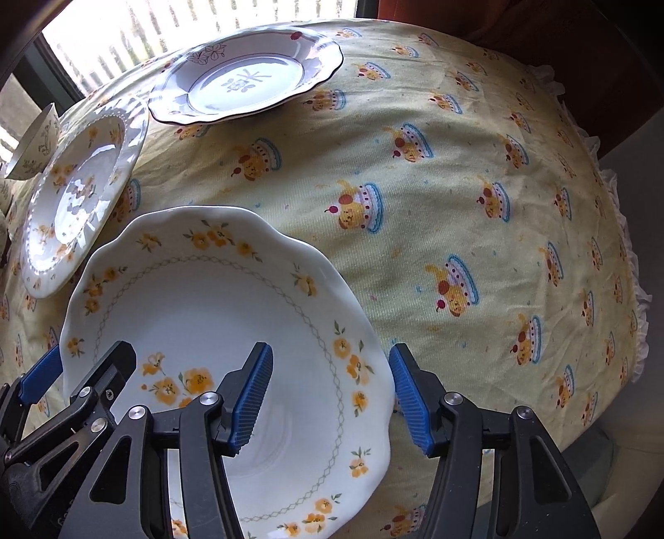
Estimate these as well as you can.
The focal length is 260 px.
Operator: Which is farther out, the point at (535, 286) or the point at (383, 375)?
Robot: point at (535, 286)
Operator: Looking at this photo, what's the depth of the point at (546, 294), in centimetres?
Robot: 15.6
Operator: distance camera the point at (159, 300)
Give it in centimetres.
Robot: 13.1
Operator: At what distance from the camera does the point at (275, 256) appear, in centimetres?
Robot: 11.8
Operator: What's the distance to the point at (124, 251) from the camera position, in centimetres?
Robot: 11.5
